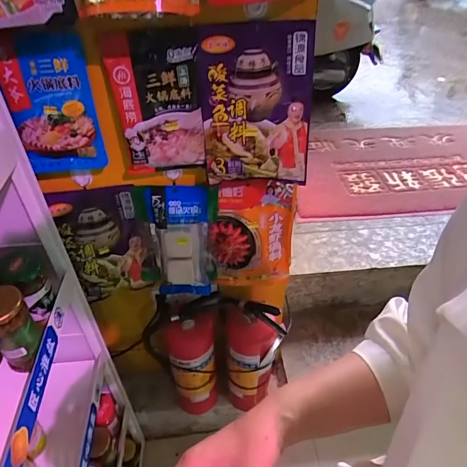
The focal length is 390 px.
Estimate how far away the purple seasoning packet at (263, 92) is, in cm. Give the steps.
Endpoints: (256, 21), (256, 178)
True span: about 26.7 cm
Span in pixels = 178 - 21 = 157 px
Depth = focal length * true span / span in pixels = 390 * 26.7 / 157 = 66.3 cm
